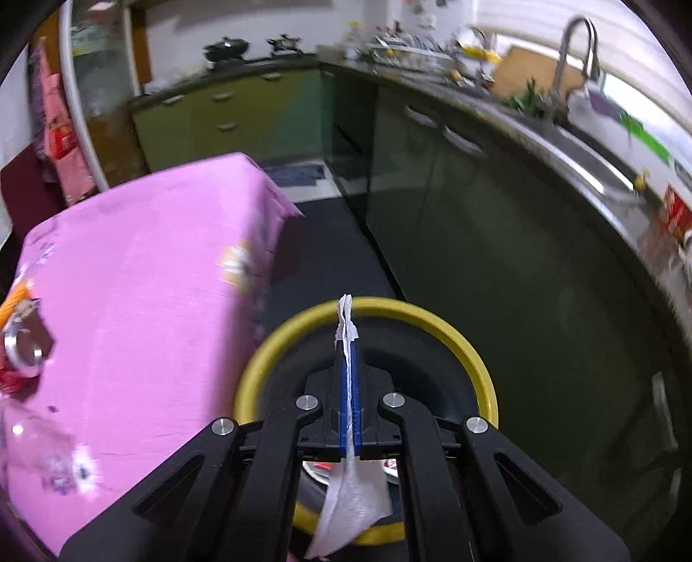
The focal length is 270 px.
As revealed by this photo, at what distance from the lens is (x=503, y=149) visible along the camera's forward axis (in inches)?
14.22

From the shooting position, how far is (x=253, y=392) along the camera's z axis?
0.677ft

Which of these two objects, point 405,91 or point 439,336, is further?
point 405,91

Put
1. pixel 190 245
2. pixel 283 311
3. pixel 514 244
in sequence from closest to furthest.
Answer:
pixel 190 245, pixel 514 244, pixel 283 311

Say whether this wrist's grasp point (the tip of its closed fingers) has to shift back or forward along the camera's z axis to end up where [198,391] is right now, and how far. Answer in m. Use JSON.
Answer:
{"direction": "forward", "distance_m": 0.030}

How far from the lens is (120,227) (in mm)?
267

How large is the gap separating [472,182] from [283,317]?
80.6 centimetres

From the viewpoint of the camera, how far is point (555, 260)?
32.0 centimetres

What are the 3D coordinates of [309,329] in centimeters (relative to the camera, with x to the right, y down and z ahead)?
(-3.2, 4.3, 25.5)

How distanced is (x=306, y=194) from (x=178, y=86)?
1141 millimetres

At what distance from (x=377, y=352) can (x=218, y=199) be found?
25.6 cm

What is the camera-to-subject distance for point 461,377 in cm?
23.3

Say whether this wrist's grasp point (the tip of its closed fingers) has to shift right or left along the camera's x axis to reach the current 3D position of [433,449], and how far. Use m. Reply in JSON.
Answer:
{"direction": "right", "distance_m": 0.022}

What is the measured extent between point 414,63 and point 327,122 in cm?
73.3

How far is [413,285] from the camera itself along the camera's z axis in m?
0.877

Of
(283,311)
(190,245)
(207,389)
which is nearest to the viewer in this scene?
(207,389)

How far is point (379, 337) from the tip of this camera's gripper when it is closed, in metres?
0.149

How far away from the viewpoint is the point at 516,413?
0.444 metres

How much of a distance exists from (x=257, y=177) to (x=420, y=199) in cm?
50.8

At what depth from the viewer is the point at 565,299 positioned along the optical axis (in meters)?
0.310

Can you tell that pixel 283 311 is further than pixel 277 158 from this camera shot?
No

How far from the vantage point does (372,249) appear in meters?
1.252

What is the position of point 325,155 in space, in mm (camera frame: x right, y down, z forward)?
(-128, -914, 1726)

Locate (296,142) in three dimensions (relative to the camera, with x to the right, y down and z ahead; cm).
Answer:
(-32.1, -97.8, 163.3)

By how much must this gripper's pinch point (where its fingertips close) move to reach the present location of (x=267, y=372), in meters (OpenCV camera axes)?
(-0.069, 0.041, 0.093)

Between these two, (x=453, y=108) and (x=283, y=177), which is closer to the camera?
(x=453, y=108)

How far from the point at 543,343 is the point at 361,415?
0.460 m
